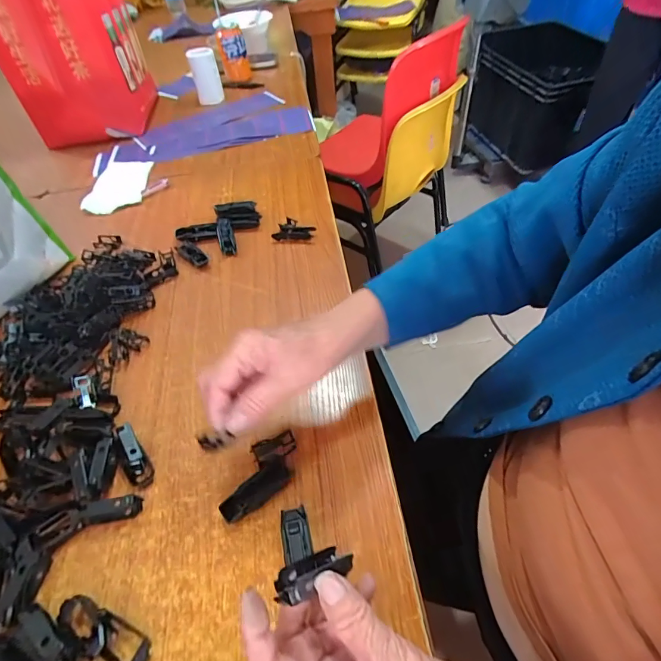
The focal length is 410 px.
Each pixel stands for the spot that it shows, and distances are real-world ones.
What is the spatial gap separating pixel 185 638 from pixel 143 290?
0.38 metres

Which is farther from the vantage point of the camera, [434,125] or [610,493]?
[434,125]

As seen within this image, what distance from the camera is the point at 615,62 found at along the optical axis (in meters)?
1.06

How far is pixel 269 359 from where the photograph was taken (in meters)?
0.31

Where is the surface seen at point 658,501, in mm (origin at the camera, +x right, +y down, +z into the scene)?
(171, 89, 212)

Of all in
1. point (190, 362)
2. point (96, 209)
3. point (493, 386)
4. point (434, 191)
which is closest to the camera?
point (493, 386)

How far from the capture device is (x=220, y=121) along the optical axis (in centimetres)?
85.7

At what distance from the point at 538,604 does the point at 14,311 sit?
62.8cm

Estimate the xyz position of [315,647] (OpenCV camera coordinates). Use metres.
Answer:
(-0.009, 0.186, 0.239)

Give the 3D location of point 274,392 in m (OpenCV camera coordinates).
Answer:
(-0.041, 0.046, 0.302)

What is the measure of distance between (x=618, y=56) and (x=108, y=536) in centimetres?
146.3

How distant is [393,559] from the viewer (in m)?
0.32

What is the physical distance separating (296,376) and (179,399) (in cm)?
18.4

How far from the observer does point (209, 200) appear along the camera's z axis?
670mm

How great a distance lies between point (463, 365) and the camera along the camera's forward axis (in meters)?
0.91

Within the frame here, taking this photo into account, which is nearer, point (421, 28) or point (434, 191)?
point (434, 191)

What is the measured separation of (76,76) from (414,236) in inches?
38.82

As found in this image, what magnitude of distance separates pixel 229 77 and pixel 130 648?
114.4 centimetres

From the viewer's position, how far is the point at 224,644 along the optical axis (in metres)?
0.29

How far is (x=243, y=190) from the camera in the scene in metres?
0.66

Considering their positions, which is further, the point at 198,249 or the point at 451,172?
the point at 451,172

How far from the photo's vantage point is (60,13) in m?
0.71

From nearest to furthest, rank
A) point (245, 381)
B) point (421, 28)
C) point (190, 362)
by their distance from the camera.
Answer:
point (245, 381) < point (190, 362) < point (421, 28)
